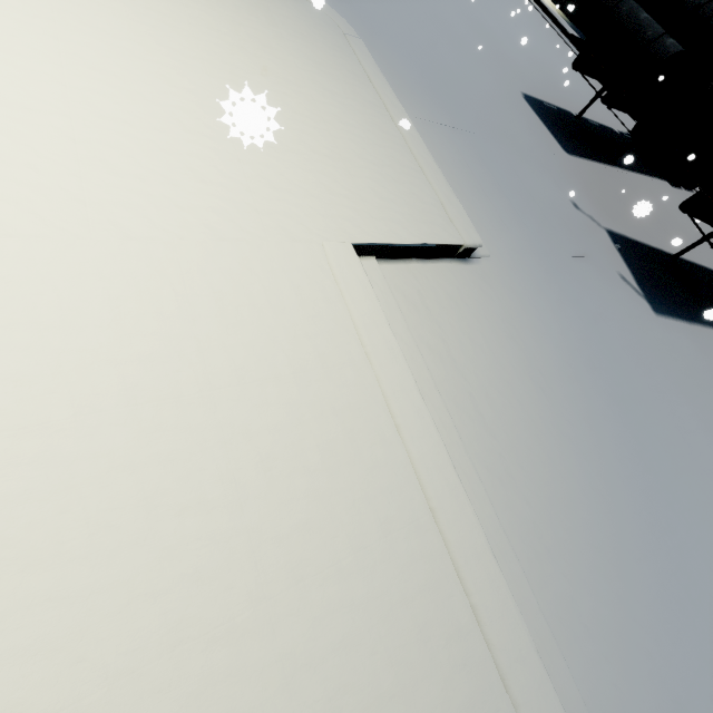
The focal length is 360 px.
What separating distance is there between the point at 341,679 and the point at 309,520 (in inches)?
31.6

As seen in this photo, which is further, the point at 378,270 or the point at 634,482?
the point at 634,482

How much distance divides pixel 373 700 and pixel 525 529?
1931 millimetres

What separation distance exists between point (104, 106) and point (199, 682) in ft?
13.5

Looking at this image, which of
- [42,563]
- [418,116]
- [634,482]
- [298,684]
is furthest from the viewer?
[418,116]

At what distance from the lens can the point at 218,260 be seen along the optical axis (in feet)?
9.12

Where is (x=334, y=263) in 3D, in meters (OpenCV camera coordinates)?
(-0.20, -0.85, 3.26)

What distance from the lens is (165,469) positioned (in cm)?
201

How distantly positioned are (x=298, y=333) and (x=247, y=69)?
350 centimetres

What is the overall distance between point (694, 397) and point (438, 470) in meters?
5.76

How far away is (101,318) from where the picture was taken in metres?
2.22

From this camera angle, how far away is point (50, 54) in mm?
3004

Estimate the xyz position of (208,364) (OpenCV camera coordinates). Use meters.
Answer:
(-0.98, 0.06, 2.38)

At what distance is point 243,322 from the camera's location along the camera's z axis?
104 inches

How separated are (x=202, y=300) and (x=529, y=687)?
11.1 ft

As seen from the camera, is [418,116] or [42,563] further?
[418,116]

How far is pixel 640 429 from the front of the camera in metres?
4.68

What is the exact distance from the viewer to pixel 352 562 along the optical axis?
2.21 metres

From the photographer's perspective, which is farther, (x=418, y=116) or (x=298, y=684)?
(x=418, y=116)

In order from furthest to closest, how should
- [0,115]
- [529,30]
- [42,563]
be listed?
[529,30], [0,115], [42,563]

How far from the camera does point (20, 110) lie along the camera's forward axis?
2.65 m

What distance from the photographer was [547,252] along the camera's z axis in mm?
5891

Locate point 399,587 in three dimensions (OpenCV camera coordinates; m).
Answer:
(0.27, 1.46, 2.25)
